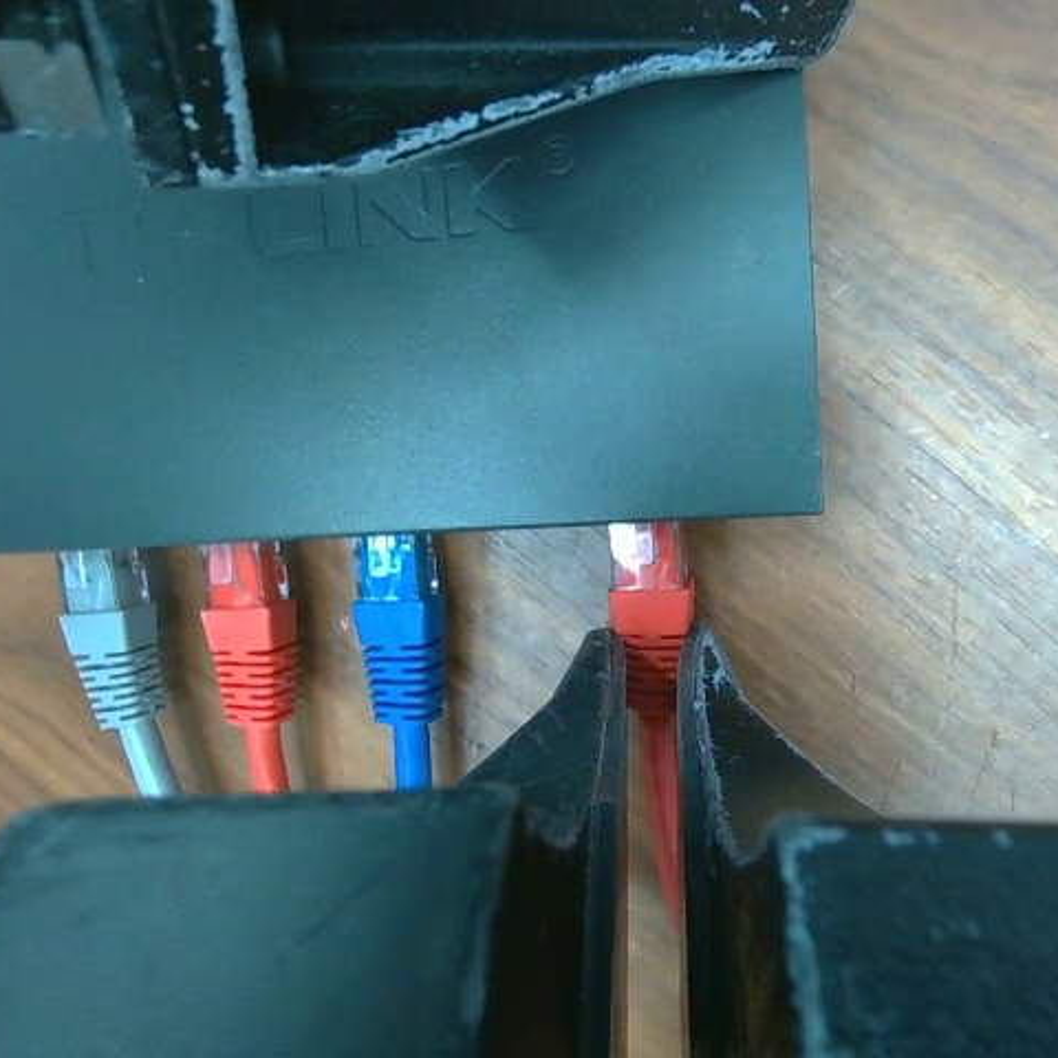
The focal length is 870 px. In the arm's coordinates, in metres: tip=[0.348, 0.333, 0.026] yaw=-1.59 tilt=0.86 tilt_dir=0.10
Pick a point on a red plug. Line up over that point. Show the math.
Red plug: pixel (651, 585)
Where the gripper would land: (653, 646)
Error right in the picture: about 0.002 m
Error up in the picture: about 0.012 m
Picture right, in the arm's axes = (cos(yaw), sin(yaw)) = (cos(-1.59), sin(-1.59)) = (-0.019, -1.000)
Picture up, in the arm's axes = (-sin(yaw), cos(yaw)) = (1.000, -0.019)
Move = error right * picture right + error up * picture up = 0.002 * (-0.019, -1.000) + 0.012 * (1.000, -0.019) = (0.012, -0.002) m
Target = tip + move = (0.348, 0.333) + (0.012, -0.002) = (0.360, 0.331) m
Length of the move = sqrt(0.012^2 + (-0.002)^2) = 0.012 m
Already lined up (within 0.02 m)? 0.012 < 0.02, so yes
